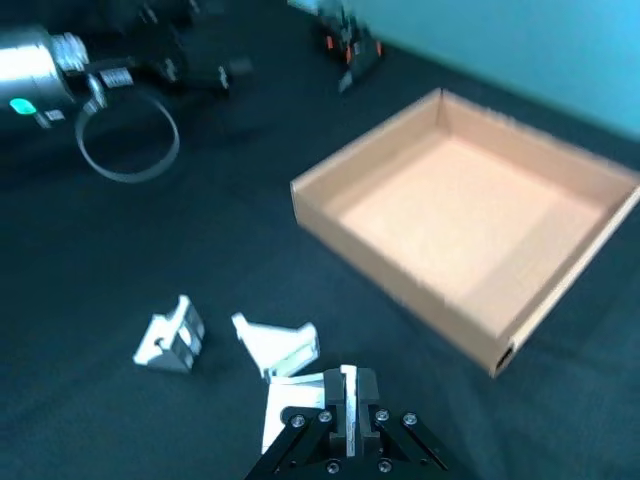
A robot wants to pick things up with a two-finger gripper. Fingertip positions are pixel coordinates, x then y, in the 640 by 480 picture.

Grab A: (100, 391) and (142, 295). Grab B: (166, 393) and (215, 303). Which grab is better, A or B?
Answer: B

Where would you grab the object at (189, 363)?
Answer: [[137, 330], [221, 348]]

